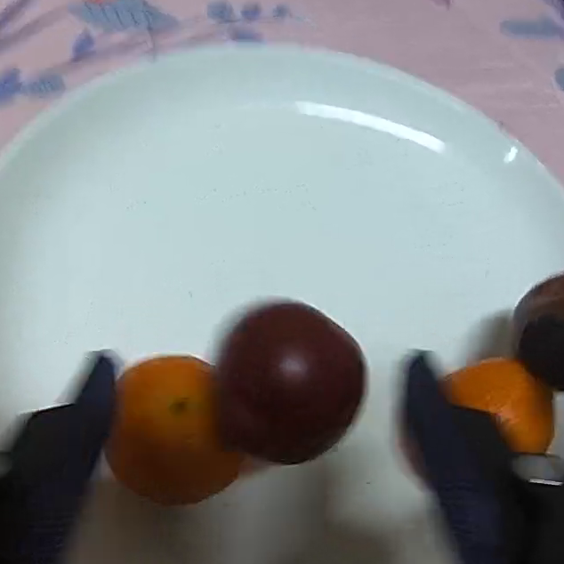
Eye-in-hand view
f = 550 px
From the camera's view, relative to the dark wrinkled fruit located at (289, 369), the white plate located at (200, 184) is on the left.
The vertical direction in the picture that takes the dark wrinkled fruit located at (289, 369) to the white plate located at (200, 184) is up.
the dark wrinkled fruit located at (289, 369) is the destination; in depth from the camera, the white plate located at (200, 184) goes closer
